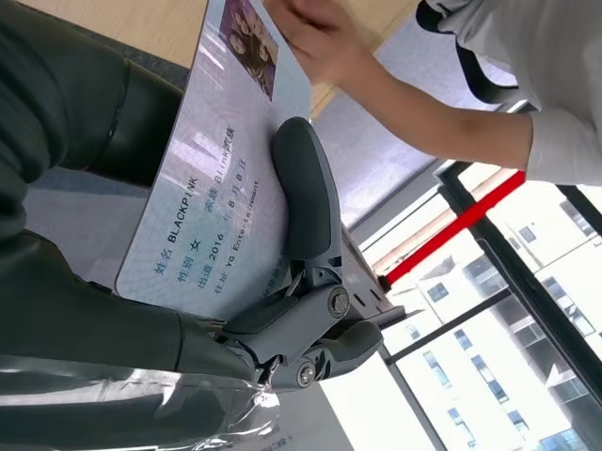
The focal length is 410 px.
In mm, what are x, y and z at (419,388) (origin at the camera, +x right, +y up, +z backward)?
(1116, -1545, -3775)

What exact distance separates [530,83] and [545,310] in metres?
2.90

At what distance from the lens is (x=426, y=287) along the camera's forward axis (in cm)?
385.5

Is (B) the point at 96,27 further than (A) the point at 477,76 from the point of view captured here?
No

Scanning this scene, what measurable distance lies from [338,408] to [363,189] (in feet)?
5.62

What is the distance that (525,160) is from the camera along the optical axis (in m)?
0.69

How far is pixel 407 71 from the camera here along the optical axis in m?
2.08

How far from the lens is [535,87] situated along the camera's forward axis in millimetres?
778

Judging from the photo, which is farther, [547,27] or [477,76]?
[477,76]

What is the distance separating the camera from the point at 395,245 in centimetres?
403.9

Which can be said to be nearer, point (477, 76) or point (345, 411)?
point (477, 76)

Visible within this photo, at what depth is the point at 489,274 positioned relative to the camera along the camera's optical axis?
351.6 centimetres

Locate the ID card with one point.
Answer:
(213, 201)

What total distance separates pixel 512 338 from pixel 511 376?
31.1 cm

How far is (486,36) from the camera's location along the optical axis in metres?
0.86

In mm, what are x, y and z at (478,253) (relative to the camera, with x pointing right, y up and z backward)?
(1594, -251, -3602)

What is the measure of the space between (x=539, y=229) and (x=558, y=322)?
75.3cm

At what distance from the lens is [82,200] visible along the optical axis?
1692mm
